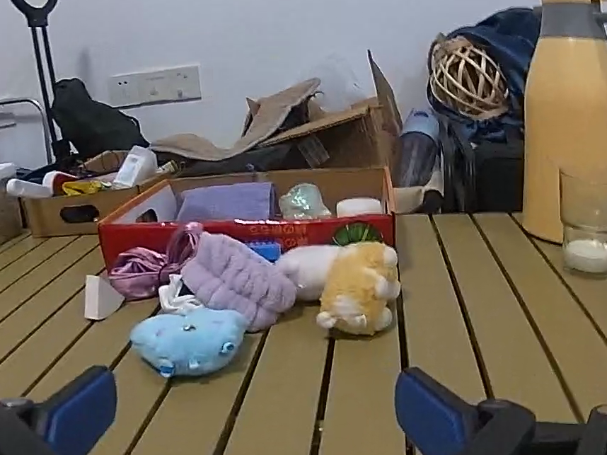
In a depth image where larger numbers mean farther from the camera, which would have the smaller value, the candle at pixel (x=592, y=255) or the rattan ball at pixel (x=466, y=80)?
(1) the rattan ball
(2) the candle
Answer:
2
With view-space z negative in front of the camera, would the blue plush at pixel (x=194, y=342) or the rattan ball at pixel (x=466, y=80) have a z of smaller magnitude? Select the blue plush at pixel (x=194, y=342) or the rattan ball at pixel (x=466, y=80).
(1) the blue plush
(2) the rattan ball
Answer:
1
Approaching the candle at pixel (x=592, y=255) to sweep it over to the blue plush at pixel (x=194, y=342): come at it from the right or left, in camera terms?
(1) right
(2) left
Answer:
1
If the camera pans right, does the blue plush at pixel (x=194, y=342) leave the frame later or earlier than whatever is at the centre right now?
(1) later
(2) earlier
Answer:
2
